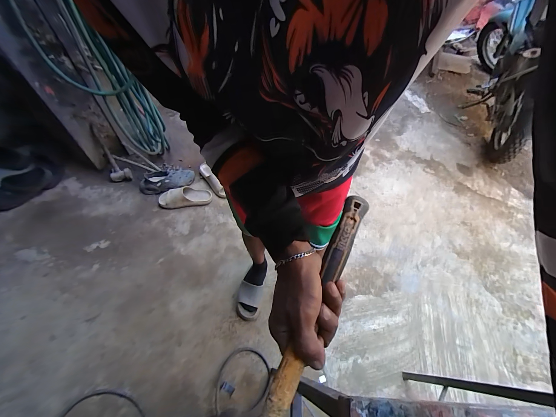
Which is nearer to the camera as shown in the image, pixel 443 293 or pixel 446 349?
pixel 446 349

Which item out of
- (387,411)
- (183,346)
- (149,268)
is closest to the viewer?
(387,411)

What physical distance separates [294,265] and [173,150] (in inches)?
66.60

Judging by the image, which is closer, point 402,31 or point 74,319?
point 402,31

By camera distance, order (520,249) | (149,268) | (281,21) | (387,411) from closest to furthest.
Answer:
(281,21) < (387,411) < (149,268) < (520,249)

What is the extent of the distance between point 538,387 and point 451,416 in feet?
4.171

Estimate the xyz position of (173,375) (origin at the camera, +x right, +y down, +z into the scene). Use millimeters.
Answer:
(-408, 651, 940)

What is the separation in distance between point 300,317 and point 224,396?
0.915m

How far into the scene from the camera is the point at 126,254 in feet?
3.984

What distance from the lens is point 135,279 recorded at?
3.721ft

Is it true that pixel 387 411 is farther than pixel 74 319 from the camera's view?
No

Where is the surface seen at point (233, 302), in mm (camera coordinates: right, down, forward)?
(-206, 439, 1119)

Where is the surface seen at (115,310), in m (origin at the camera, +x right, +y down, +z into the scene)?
(-0.688, 0.433, 1.024)

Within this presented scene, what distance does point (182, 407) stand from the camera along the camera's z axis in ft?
2.895

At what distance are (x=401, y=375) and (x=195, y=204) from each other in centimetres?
130.9

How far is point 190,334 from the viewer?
3.338 ft

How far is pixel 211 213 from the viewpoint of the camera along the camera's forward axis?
4.574 ft

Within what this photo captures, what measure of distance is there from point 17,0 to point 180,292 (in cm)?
133.0

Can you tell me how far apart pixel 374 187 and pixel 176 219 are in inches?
48.45

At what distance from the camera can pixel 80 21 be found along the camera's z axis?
1.029 meters

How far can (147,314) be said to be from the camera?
103.2 centimetres

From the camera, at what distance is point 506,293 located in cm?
121.7

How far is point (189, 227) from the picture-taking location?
1.331m
